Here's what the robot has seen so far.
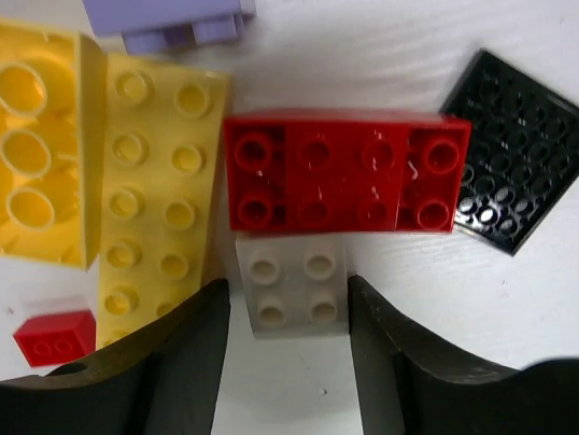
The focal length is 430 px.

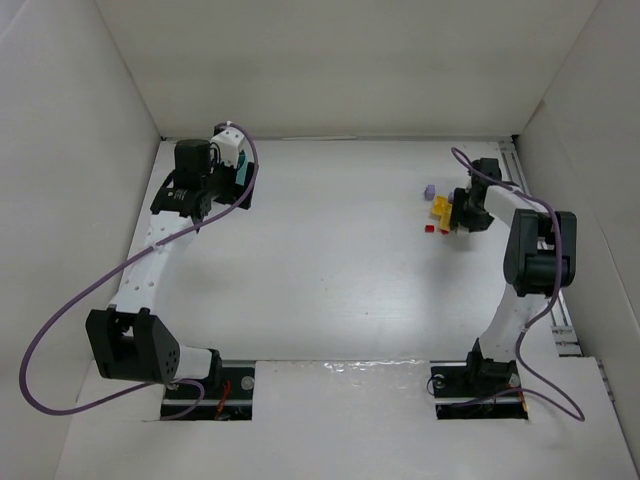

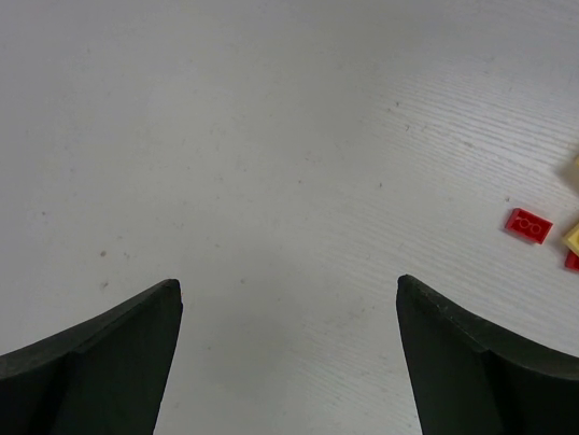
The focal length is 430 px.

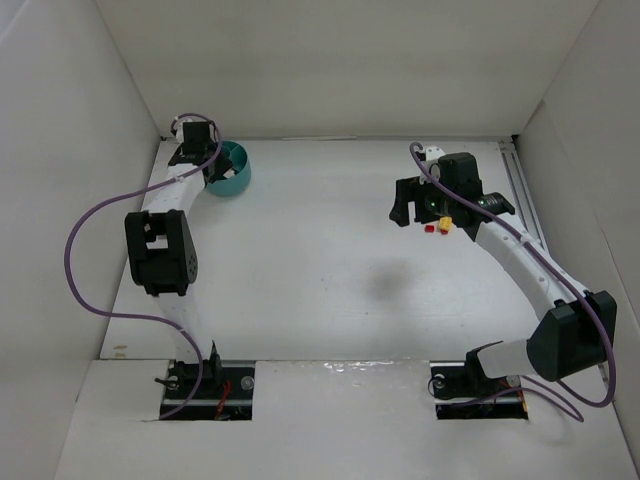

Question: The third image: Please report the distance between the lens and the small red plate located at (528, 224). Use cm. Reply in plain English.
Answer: I'd estimate 27.6 centimeters.

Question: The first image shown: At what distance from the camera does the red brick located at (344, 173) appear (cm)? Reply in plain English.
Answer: I'd say 11.5 centimeters.

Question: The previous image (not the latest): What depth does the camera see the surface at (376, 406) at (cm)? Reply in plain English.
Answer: About 31.2 centimeters.

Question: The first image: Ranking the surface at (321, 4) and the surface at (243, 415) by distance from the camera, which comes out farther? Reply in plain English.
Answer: The more distant is the surface at (243, 415).

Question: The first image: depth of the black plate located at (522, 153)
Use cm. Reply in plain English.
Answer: Roughly 12.8 centimeters from the viewpoint.

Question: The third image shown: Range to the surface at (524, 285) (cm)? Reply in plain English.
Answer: Maybe 28.5 centimeters.

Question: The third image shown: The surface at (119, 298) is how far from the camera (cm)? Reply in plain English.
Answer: Approximately 36.6 centimeters.

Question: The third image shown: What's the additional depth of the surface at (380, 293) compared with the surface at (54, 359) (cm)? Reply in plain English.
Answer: Just about 23.1 centimeters.

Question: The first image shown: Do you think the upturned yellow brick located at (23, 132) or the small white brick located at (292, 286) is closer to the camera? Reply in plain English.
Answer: The upturned yellow brick is closer.

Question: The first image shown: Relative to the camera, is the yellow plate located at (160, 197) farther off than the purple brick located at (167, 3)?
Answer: yes

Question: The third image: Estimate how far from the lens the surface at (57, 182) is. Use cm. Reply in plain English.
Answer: The surface at (57, 182) sits about 38.0 centimeters away.

